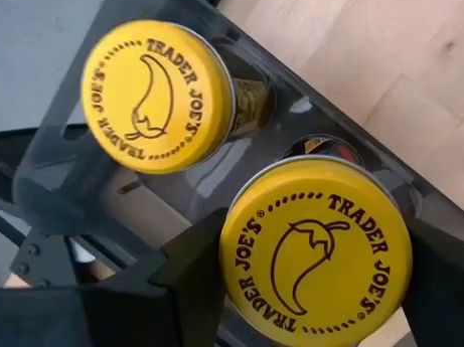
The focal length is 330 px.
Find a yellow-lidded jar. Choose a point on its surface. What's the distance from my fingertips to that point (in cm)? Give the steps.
Where the fingertips would meet: pixel (309, 226), depth: about 11.0 cm
Yellow-lidded jar: pixel (316, 250), depth: about 7.6 cm
Forward = object depth - fingertip depth = 7.6 - 11.0 = -3.4 cm
Right of the fingertips: about -0.2 cm
Down from the fingertips: about 0.0 cm
Distance = sqrt(forward^2 + right^2 + down^2) = sqrt((-3.4)^2 + (-0.2)^2 + 0.0^2) = 3.4 cm
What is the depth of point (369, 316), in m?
0.078
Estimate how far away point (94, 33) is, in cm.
13.3
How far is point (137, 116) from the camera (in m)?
0.098
